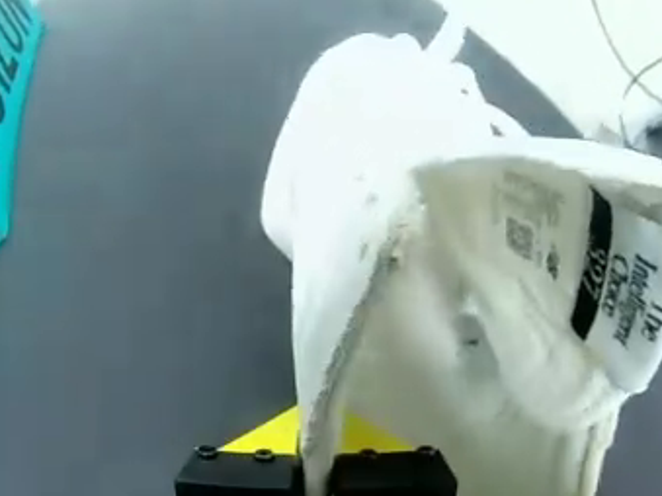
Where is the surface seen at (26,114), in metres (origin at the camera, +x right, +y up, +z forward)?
(-0.311, 0.139, 0.323)

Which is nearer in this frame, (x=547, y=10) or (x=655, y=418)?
(x=655, y=418)

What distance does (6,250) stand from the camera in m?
0.250

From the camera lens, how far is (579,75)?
1.322m

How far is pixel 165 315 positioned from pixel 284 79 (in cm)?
19.1

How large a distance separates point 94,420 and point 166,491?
60 millimetres

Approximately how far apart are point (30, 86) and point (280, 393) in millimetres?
430

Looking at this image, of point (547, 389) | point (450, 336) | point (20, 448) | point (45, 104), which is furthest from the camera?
point (45, 104)

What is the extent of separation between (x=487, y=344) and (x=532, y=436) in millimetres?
40

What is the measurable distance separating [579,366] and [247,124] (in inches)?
9.69

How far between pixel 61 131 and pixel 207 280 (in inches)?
8.72

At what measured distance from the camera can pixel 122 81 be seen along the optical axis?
31.8 centimetres

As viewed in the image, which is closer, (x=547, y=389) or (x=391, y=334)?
(x=547, y=389)

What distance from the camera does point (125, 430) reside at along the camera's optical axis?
0.190 metres

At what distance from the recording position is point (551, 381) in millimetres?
124

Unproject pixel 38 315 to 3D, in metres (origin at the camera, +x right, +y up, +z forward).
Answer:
(-0.196, -0.045, 0.224)

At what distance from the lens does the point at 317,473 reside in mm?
92

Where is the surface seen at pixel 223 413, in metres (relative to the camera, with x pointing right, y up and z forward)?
(-0.054, -0.083, 0.192)

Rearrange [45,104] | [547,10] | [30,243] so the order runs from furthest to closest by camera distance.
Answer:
[547,10]
[45,104]
[30,243]

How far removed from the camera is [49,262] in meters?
0.241

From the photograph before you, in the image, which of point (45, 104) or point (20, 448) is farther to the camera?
point (45, 104)

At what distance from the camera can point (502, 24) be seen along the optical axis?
4.871 feet

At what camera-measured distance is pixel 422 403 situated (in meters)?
0.145
